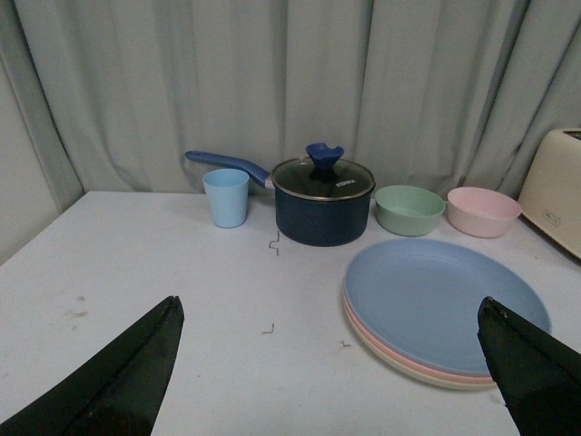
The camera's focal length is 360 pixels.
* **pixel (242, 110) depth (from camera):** 62 centimeters
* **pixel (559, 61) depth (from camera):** 56 centimeters
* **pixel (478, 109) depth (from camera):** 59 centimeters
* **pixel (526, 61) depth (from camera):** 55 centimeters
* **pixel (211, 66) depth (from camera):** 57 centimeters
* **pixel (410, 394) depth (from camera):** 36 centimeters
